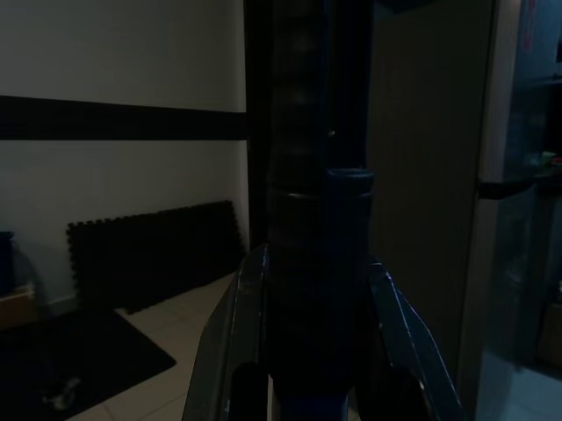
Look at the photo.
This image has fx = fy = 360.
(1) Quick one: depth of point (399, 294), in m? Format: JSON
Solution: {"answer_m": 0.075}
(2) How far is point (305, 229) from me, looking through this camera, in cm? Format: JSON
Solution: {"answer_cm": 6.8}
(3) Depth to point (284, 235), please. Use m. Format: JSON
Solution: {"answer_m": 0.070}
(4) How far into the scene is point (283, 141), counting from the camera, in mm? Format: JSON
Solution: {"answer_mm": 67}
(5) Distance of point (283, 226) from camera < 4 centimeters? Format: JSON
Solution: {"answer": false}
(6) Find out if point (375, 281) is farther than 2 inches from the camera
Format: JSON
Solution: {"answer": true}
